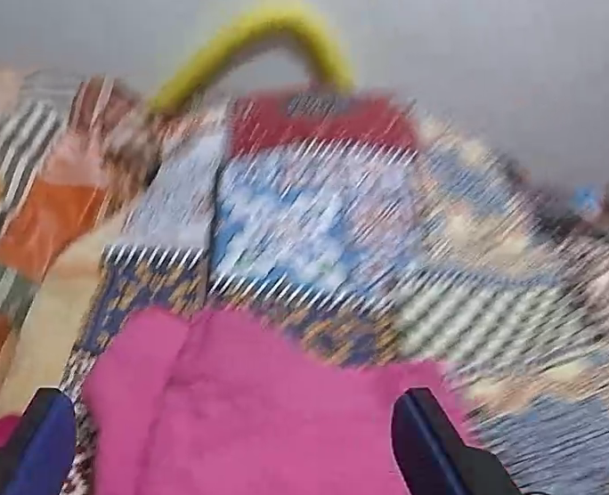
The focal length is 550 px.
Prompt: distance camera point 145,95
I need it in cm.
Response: 142.0 cm

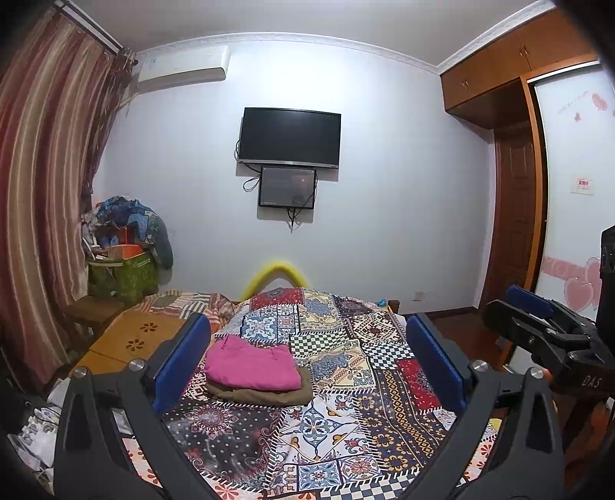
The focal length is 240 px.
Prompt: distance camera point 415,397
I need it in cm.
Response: 46.5 cm

